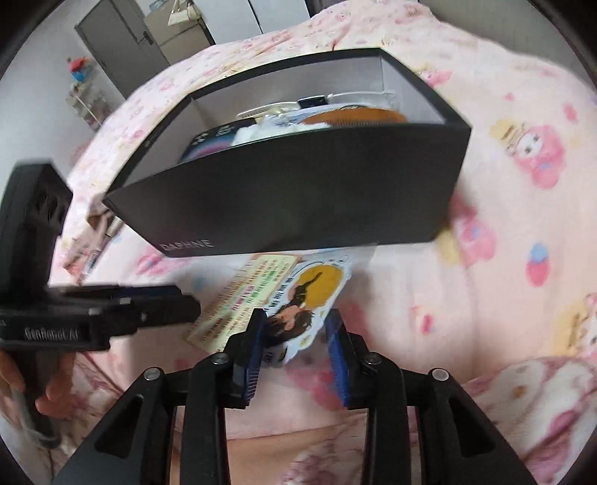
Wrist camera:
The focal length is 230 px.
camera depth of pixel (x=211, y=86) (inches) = 10.2
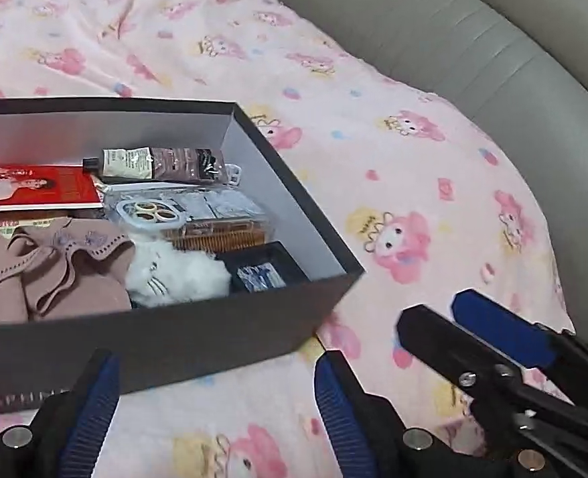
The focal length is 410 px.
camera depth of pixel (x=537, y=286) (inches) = 18.3
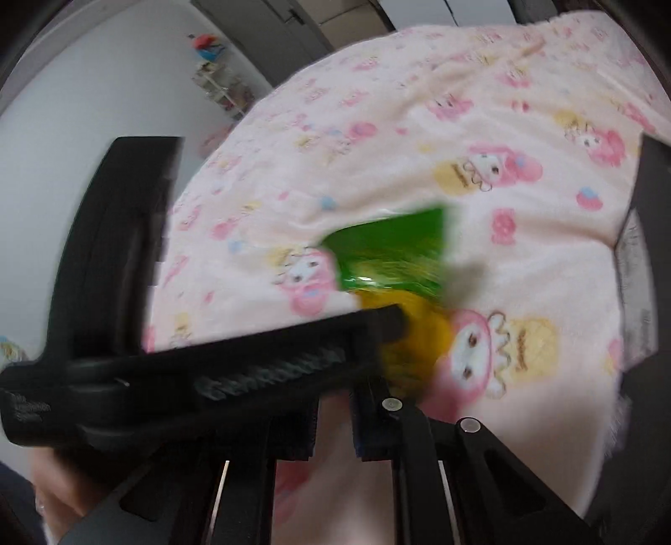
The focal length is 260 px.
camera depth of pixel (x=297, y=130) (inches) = 19.6
